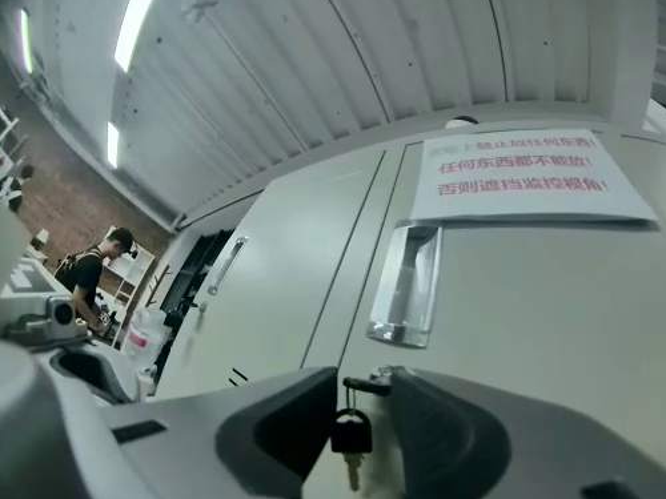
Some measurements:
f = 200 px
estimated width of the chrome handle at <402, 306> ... 1.7 in.
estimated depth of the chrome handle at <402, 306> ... 5.4 in.
